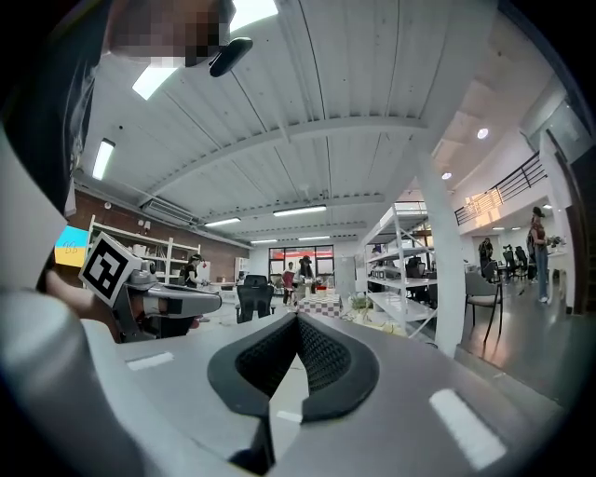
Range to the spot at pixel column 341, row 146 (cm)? I'd say 173.3 cm.
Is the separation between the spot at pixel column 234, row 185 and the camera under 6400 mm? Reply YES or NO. YES.
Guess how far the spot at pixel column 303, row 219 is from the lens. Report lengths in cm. About 443.9 cm from the camera.
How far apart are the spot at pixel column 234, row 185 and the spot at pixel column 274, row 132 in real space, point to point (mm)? Estimated: 1518 mm.
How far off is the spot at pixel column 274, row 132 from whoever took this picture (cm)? The depth is 145.1 cm.
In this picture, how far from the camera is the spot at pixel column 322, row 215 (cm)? Roughly 416.2 cm.
